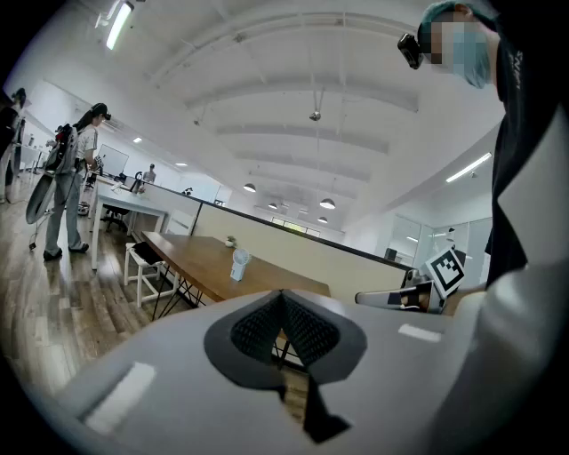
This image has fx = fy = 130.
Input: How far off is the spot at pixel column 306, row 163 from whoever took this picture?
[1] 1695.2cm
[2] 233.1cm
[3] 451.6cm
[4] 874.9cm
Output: [3] 451.6cm
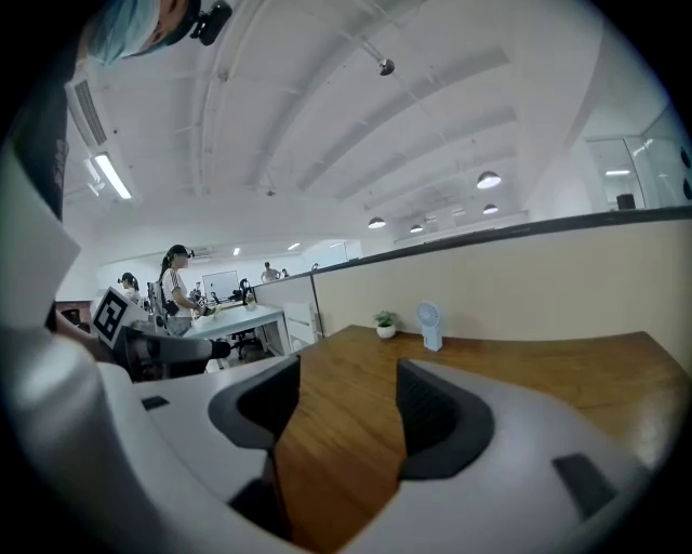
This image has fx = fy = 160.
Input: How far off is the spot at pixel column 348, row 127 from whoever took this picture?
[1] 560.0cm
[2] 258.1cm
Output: [2] 258.1cm
